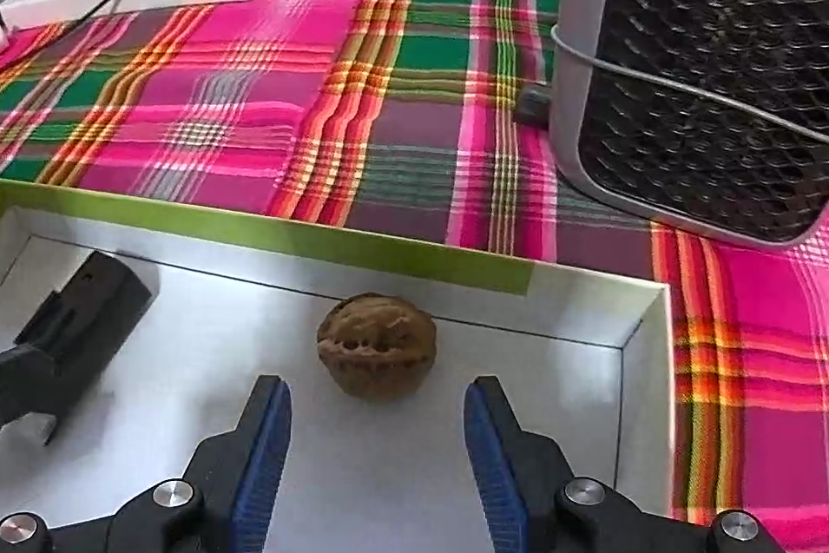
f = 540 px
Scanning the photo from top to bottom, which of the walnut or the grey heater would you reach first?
the grey heater
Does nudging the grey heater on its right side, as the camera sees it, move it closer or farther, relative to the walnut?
closer
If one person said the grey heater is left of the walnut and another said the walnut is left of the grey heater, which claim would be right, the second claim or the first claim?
the second claim
